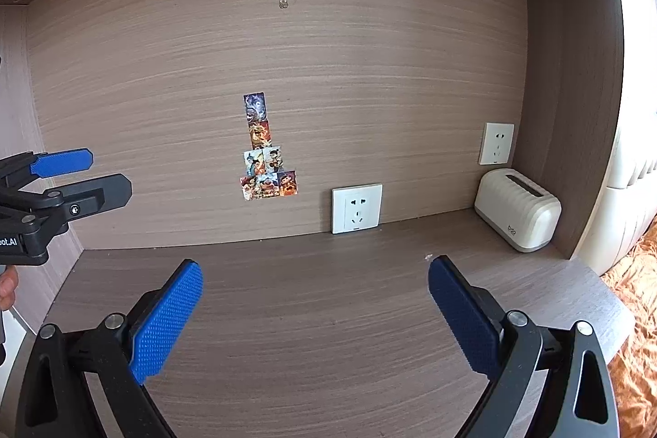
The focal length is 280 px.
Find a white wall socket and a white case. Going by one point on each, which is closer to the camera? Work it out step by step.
White wall socket: pixel (357, 205), depth ≈ 45.4 cm
White case: pixel (511, 203), depth ≈ 39.8 cm
Compare the depths: 39.8 < 45.4
Closer: white case
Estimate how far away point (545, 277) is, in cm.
32.1
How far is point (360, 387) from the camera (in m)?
0.230
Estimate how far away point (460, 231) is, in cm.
45.7
